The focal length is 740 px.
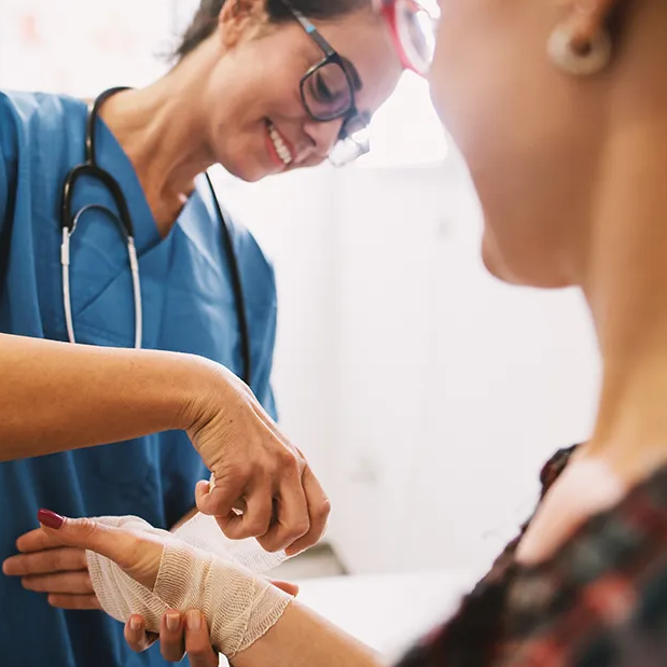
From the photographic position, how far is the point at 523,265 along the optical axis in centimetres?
43

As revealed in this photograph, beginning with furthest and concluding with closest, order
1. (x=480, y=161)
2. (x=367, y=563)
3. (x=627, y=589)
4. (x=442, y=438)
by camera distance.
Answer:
(x=367, y=563)
(x=442, y=438)
(x=480, y=161)
(x=627, y=589)

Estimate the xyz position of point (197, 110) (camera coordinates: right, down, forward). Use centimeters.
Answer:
(-19, -32, 103)

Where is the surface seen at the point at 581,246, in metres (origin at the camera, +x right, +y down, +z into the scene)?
(0.13, -0.05, 0.39)

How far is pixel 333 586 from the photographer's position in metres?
1.43

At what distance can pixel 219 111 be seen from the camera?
1.01 metres

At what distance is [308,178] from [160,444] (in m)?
1.92

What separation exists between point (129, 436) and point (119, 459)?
28cm

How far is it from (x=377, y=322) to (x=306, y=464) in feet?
5.34

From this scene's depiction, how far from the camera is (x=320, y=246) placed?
9.27ft

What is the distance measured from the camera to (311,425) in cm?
290

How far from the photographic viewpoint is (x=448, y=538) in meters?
1.91

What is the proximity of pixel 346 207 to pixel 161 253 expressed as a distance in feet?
5.76

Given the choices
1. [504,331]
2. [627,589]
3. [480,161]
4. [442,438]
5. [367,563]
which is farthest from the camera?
[367,563]

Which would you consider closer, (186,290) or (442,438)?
(186,290)

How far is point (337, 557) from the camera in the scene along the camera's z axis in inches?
118

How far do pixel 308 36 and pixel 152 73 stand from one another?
1.71 m

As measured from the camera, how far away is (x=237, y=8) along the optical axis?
102 cm

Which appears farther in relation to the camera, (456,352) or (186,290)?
(456,352)

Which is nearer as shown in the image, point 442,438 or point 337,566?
point 442,438

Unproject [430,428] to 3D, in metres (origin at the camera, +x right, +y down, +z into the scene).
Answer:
(0.27, 0.26, 2.04)

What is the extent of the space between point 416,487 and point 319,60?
143 cm

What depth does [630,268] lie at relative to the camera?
1.18 feet
